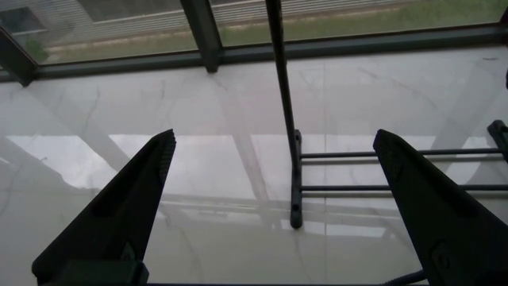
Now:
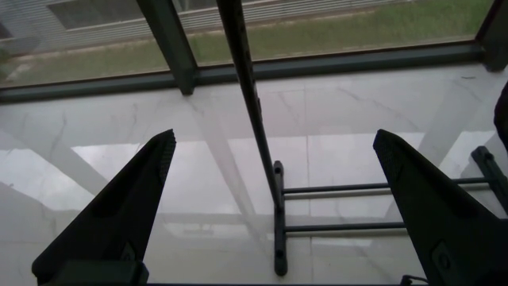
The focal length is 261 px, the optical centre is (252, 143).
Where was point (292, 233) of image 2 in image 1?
[308, 192]
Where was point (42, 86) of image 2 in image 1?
[80, 63]
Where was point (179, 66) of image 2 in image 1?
[207, 46]
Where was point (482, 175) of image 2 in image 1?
[496, 147]
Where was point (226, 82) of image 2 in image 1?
[250, 61]
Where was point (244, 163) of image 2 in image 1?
[265, 132]
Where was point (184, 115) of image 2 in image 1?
[209, 90]
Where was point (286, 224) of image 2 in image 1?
[303, 184]
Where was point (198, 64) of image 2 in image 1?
[223, 44]
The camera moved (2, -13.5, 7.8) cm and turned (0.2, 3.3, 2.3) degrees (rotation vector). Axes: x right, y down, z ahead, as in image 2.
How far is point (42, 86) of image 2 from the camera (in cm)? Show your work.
In image 1: (80, 63)
Lens distortion: small
With the camera's turn undone = (80, 63) rotated by (-0.2, -3.3, -2.3) degrees = (55, 68)
Disparity in y = 68 − 86 = -18 px
Pixels from centre = 68 − 143 = -75 px
Depth = (focal length × move down − pixels from centre × move ahead) / disparity = (261 × (-13.5) − (-75) × 7.8) / (-18) = (-3523.5 − (-585)) / (-18) = -2938.5 / (-18) = 163.2 cm
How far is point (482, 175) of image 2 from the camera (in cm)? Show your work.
In image 1: (496, 147)
Lens distortion: small
With the camera's turn undone = (496, 147) rotated by (-0.2, -3.3, -2.3) degrees = (469, 139)
Disparity in y = 139 − 175 = -36 px
Pixels from centre = 139 − 143 = -4 px
Depth = (focal length × move down − pixels from centre × move ahead) / disparity = (261 × (-13.5) − (-4) × 7.8) / (-36) = (-3523.5 − (-31.2)) / (-36) = -3492.3 / (-36) = 97.0 cm
